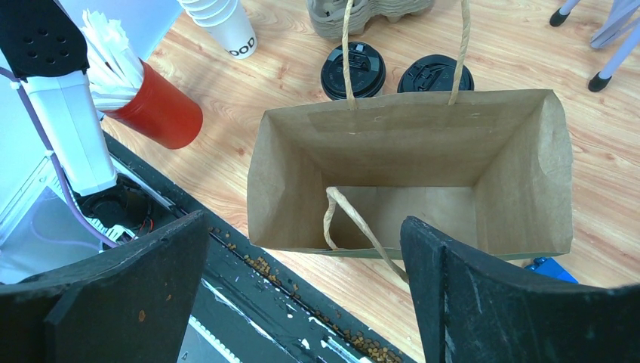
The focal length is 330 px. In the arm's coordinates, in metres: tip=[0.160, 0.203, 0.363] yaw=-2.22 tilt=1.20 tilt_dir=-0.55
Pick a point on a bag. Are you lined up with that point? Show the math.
Bag: at (454, 159)
Where the gripper would land, going straight down: (374, 263)
Error right in the image ≈ 0.105 m
Error up in the image ≈ 0.101 m
Image right, in the arm's axes = (cos(yaw), sin(yaw)) = (cos(-2.22), sin(-2.22)) = (-0.605, -0.797)
Image up, in the arm's axes = (-sin(yaw), cos(yaw)) = (0.797, -0.605)
Move = error right × image right + error up × image up = 0.105 × (-0.605, -0.797) + 0.101 × (0.797, -0.605) = (0.017, -0.145) m
New position = tip + move = (0.160, 0.203) + (0.017, -0.145) = (0.177, 0.058) m
Length of the move = √(0.017² + (-0.145)²) = 0.146 m
Lined up (within 0.02 m)? 0.146 ≥ 0.02, so no
